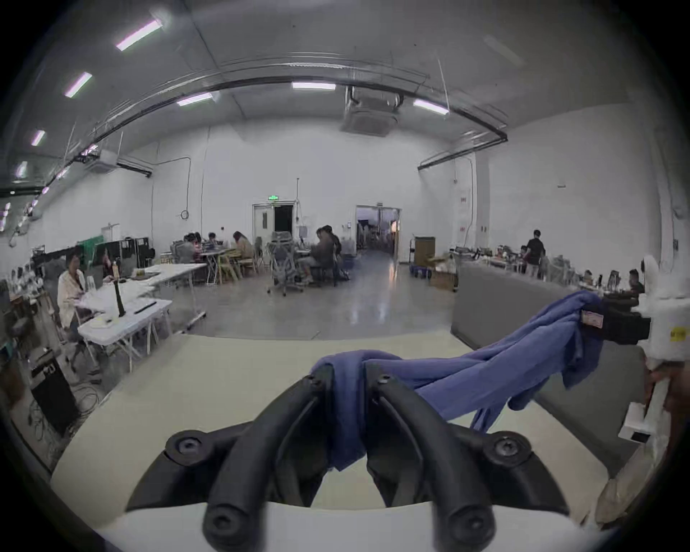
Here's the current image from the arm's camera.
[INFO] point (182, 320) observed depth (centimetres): 222.1
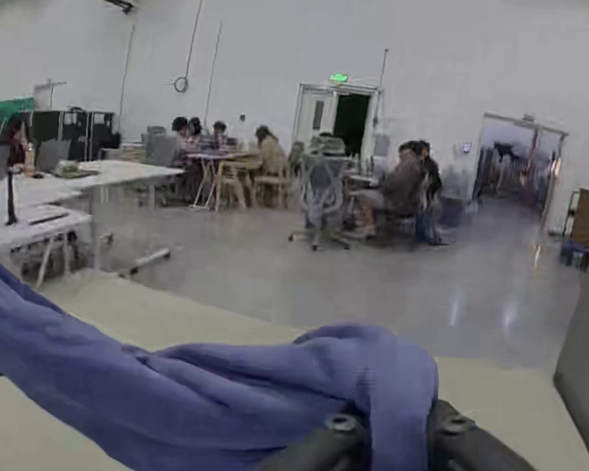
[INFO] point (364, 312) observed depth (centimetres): 262.6
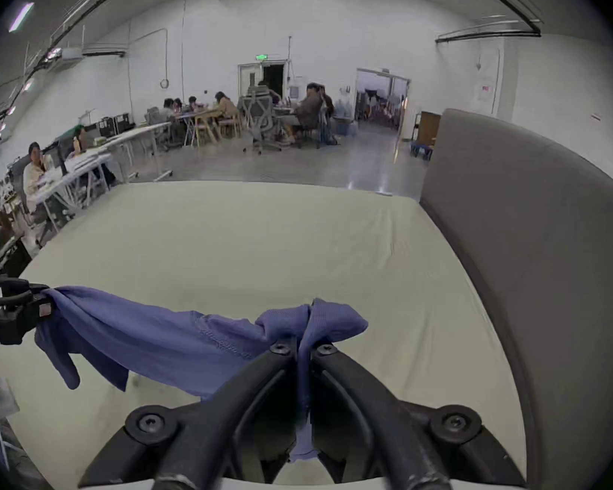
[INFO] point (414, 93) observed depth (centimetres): 482.5
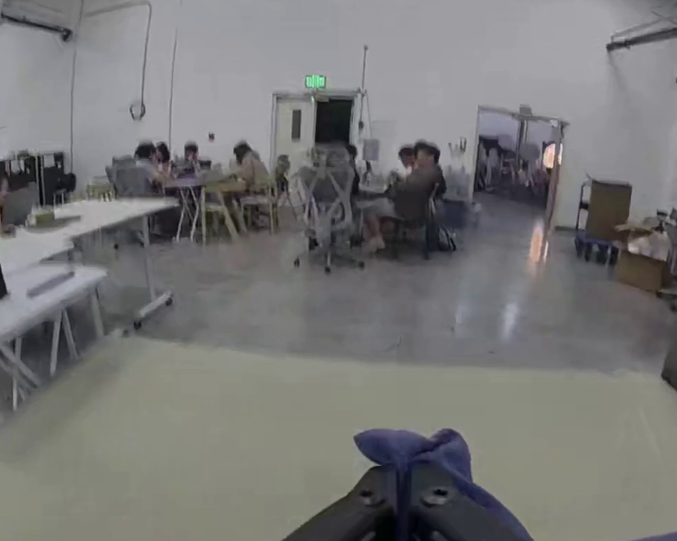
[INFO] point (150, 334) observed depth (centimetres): 230.4
